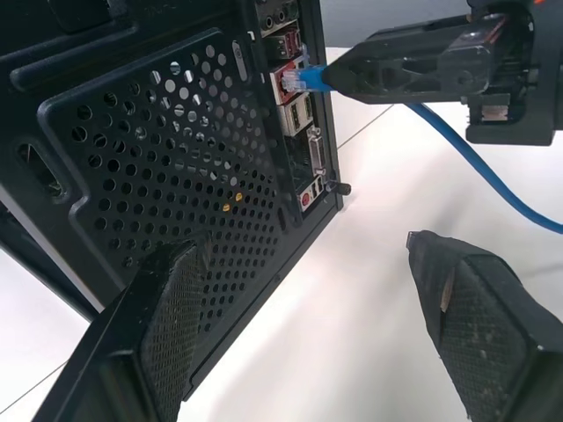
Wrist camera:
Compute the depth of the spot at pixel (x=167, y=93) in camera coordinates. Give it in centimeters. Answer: about 14.0 centimeters
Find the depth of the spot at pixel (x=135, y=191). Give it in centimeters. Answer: about 13.9 centimeters
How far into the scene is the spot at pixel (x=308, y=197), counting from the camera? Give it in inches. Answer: about 9.8 inches
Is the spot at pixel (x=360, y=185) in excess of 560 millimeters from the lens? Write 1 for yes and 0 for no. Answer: 0
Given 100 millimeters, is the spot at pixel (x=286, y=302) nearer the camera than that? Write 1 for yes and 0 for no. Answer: 0
